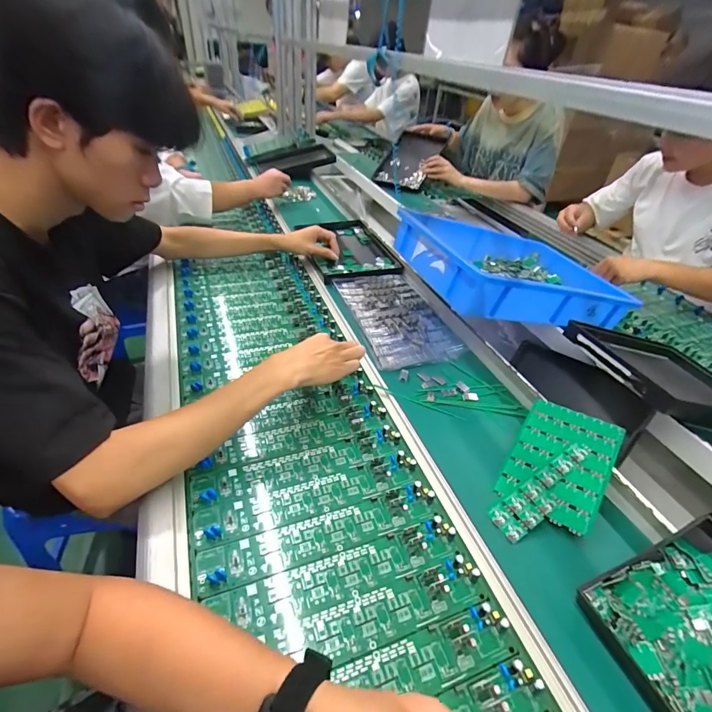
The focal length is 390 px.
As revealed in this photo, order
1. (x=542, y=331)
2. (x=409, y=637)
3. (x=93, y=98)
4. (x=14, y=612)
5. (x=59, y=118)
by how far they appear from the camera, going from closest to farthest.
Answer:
(x=14, y=612) < (x=409, y=637) < (x=59, y=118) < (x=93, y=98) < (x=542, y=331)

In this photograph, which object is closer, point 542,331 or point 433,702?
point 433,702

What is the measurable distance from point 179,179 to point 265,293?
1.854ft

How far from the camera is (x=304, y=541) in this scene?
0.456 metres

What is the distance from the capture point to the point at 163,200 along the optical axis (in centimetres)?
111.8

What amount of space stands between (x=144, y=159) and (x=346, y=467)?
0.539 metres

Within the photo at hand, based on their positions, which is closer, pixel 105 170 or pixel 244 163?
pixel 105 170

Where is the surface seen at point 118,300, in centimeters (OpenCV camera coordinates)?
(-82.2, -19.2, 135.3)

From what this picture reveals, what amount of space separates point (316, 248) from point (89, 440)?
76.9 centimetres

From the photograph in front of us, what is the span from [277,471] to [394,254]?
2.284 ft

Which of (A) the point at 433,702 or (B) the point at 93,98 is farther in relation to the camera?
(B) the point at 93,98

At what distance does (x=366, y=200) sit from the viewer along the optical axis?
1.809 m

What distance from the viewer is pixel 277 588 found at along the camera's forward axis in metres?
0.414

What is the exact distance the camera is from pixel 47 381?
415 mm

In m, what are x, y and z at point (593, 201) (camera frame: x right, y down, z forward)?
(0.790, -0.516, 1.304)

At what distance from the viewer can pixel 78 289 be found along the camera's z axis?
68.6 centimetres

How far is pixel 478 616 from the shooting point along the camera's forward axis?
1.316 feet

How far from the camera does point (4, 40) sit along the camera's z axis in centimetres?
47.8

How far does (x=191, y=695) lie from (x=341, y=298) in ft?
2.478

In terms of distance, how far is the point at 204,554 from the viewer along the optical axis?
436 millimetres

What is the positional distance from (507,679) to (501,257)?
2.787 ft

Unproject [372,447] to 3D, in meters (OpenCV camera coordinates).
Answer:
(0.024, 0.134, 0.569)

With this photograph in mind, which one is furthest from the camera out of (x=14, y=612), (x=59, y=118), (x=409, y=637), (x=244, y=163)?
(x=244, y=163)
